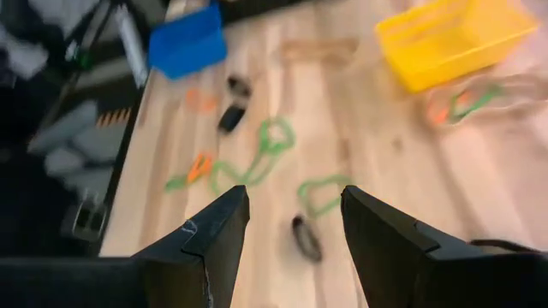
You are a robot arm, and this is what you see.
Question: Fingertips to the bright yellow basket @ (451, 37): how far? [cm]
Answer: Approximately 44.6 cm

